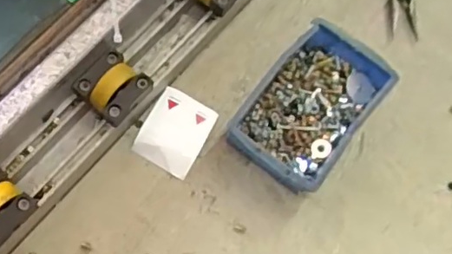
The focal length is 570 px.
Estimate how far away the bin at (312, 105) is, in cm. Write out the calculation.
Edge pixels: (359, 41), (263, 170)
Actual span ~ 14.7 cm
Span in the image = sqrt((359 - 263)**2 + (170 - 41)**2) = 161 px
Distance = focal length * actual span / span in the image = 570 * 14.7 / 161 = 52.0 cm
